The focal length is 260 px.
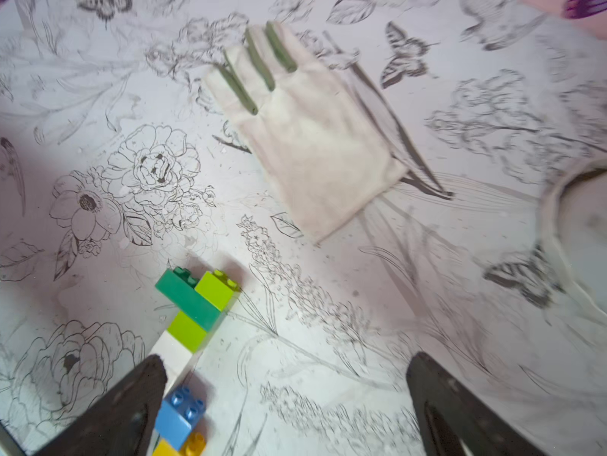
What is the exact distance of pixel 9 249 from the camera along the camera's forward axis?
0.845 ft

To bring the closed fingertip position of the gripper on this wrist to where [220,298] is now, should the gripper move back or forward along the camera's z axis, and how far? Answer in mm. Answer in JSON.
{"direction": "forward", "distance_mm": 129}

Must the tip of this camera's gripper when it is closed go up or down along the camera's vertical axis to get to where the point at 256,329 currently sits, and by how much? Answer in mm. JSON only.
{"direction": "down", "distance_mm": 43}

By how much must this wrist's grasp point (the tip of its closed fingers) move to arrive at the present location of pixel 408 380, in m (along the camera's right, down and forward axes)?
(0.046, 0.006, 0.008)

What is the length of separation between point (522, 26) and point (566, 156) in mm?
174

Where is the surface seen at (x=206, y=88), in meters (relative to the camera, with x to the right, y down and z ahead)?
(-0.122, -0.162, 0.310)

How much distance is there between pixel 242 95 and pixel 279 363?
27.7cm

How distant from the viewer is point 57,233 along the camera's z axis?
0.864 feet

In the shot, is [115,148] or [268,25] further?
[268,25]

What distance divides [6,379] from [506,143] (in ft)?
1.858

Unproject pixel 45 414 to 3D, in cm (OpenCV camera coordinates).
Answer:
(-24.1, 16.2, 22.4)

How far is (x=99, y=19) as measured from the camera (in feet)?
1.098

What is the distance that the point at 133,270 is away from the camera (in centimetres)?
25.7

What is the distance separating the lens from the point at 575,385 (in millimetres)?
246

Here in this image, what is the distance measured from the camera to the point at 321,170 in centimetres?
28.2

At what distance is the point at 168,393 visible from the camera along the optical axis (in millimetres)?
211

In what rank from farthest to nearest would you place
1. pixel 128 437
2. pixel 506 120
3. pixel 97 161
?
pixel 506 120, pixel 97 161, pixel 128 437

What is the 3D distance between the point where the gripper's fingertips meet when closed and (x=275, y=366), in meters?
0.163

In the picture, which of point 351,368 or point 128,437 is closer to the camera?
point 128,437

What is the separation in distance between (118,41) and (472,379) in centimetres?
54.8

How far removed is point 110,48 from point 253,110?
8.92 inches

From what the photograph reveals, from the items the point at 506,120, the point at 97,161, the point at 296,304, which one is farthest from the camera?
the point at 506,120

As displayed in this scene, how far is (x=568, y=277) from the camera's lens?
0.829 ft

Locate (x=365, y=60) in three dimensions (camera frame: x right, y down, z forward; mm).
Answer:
(77, -198, 326)

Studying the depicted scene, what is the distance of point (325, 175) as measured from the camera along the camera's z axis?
28.1 centimetres

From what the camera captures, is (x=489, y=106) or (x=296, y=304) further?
(x=489, y=106)

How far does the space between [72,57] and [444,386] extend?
1.631 feet
